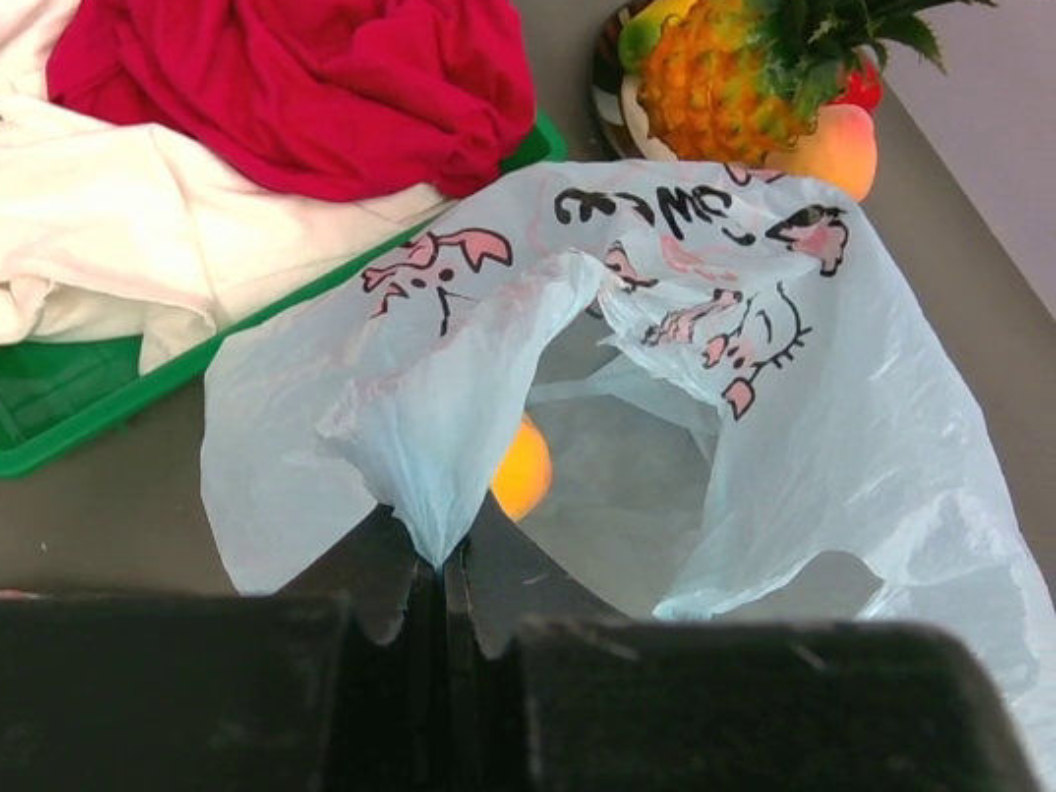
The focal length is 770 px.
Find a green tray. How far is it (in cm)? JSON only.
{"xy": [18, 405], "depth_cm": 40.3}
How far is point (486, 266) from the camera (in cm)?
28.9
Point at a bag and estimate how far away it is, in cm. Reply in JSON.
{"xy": [708, 333], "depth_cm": 31.7}
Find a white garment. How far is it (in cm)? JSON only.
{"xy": [26, 219], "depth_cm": 40.3}
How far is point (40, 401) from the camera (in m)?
0.406
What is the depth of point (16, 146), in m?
0.406
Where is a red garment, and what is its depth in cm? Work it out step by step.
Position in the image: (333, 42)
Opposite edges: (56, 48), (522, 48)
Apparent size = 522 - 56 = 466 px
Real size ≈ 26.5 cm
Distance = focal length · real size / apparent size = 770 · 26.5 / 466 = 43.8 cm
